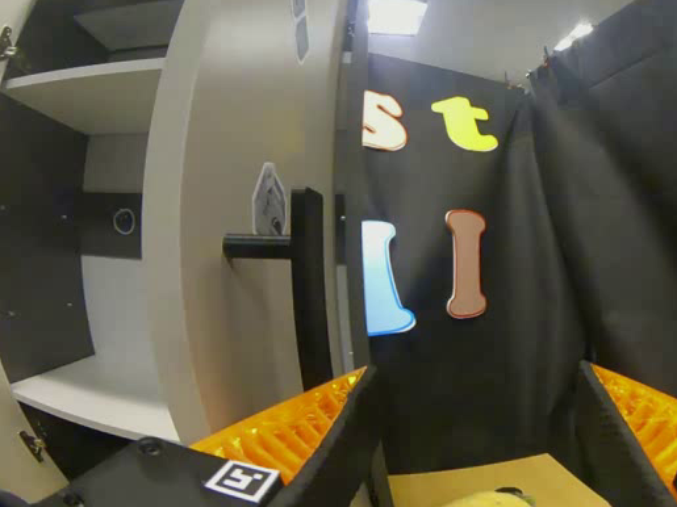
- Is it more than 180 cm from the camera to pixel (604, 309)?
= no
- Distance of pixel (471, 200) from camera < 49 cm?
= no
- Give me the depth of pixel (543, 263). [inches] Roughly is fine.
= 46
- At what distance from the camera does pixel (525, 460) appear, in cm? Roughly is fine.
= 93
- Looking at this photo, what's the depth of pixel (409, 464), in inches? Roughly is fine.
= 41
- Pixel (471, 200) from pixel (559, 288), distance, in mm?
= 409
